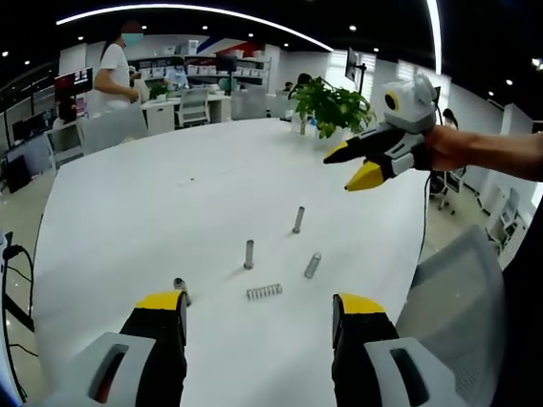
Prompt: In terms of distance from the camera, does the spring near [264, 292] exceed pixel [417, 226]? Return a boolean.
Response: False

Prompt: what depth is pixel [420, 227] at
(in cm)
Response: 46.3 cm.

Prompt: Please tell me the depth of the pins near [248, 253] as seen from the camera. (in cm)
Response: 29.7 cm.

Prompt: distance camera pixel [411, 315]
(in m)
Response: 0.263 m.

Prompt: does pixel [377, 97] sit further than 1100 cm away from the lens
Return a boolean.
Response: False

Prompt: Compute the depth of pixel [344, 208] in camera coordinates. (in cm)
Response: 50.0 cm.

